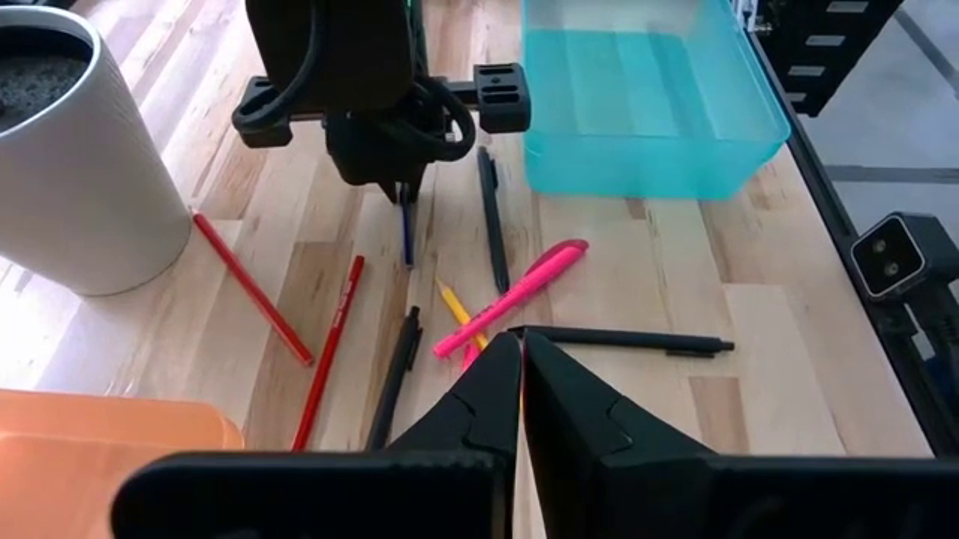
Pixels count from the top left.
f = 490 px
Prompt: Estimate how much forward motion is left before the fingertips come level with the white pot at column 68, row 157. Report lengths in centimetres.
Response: 15.1 centimetres.

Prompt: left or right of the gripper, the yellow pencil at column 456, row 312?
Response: Left.

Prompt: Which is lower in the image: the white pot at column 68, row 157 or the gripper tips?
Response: The gripper tips.

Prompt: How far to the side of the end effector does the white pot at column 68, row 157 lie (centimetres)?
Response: Left 22.1 centimetres.

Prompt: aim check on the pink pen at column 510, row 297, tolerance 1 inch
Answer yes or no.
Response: No.

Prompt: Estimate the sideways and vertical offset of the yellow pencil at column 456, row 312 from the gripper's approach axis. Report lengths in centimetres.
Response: Left 2.9 centimetres; down 7.9 centimetres.

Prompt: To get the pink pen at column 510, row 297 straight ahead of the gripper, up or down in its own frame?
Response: Down.

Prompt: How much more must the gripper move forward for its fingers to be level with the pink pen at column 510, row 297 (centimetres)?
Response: 20.1 centimetres.

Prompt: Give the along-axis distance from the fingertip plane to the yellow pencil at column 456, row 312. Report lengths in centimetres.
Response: 19.9 centimetres.

